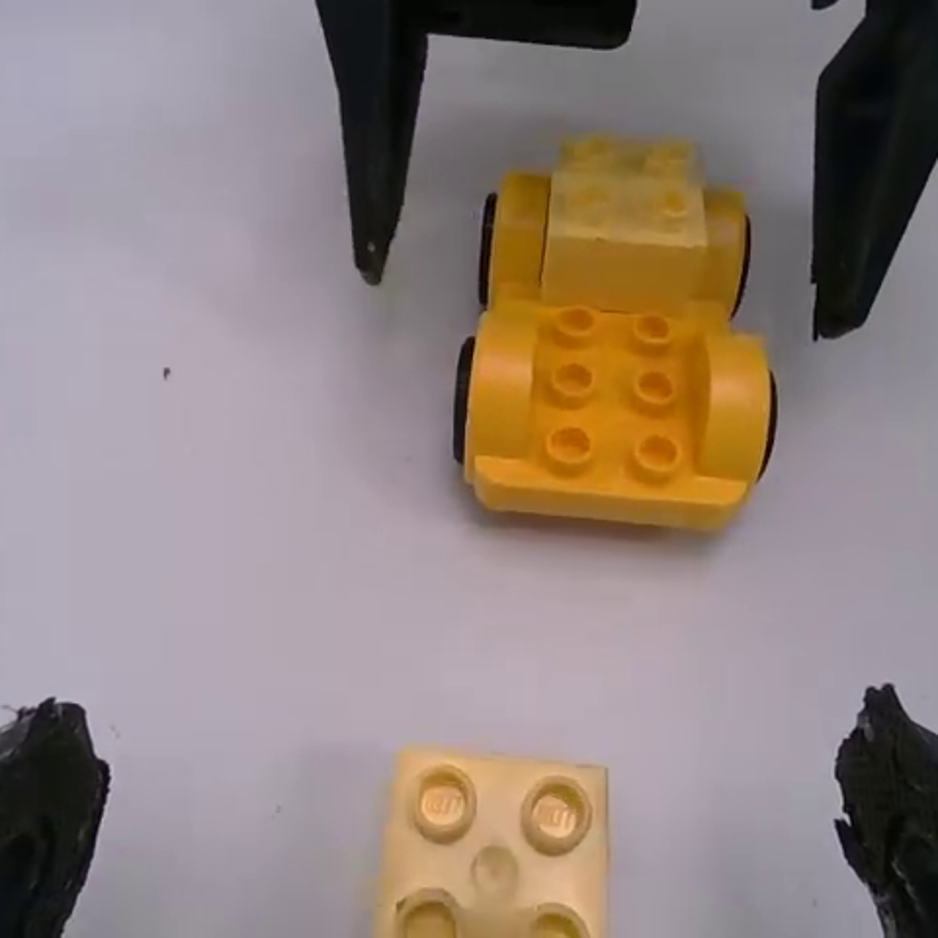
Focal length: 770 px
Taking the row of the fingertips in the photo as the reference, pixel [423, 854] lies below it.
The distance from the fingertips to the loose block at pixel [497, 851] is 1 in.
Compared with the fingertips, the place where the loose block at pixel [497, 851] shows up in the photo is lower.
